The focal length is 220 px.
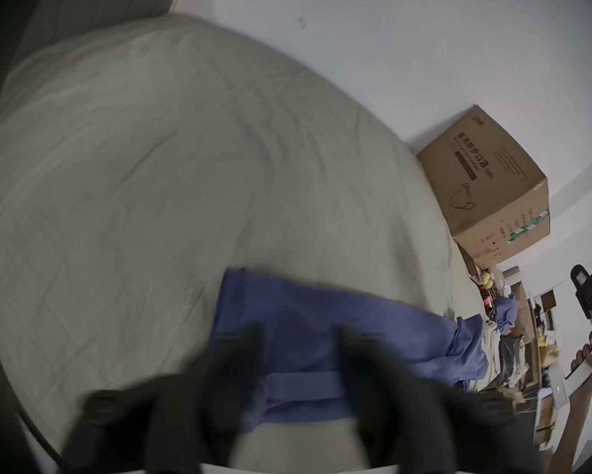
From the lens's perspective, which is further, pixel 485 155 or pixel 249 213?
pixel 485 155

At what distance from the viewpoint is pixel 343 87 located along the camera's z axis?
0.860m

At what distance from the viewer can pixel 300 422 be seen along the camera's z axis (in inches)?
6.20

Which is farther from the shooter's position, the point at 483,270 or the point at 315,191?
the point at 483,270

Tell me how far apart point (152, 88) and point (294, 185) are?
297 millimetres

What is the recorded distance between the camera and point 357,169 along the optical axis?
1.544 feet

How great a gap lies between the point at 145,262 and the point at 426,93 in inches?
49.56

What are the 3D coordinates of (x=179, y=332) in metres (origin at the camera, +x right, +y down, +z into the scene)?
(-0.097, 0.080, 0.153)

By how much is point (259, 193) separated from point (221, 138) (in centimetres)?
10.7

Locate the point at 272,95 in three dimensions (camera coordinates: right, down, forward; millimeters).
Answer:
(-56, -327, 433)

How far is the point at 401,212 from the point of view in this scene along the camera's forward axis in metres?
0.507

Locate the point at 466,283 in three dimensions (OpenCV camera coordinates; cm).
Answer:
(63.1, 17.8, 63.3)

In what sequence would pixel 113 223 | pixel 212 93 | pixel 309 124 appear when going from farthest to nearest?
pixel 309 124, pixel 212 93, pixel 113 223

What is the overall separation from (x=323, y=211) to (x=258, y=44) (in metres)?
0.842

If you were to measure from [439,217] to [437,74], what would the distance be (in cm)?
71.8

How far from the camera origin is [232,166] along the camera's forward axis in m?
0.269

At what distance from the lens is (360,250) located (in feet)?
1.106

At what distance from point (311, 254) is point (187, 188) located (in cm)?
17.0

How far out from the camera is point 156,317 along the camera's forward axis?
14.8 centimetres

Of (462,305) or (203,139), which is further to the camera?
(462,305)

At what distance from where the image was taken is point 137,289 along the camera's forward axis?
148 mm

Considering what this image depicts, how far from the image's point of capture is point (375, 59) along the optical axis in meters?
0.717

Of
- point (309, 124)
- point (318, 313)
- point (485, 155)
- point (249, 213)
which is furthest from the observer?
point (485, 155)
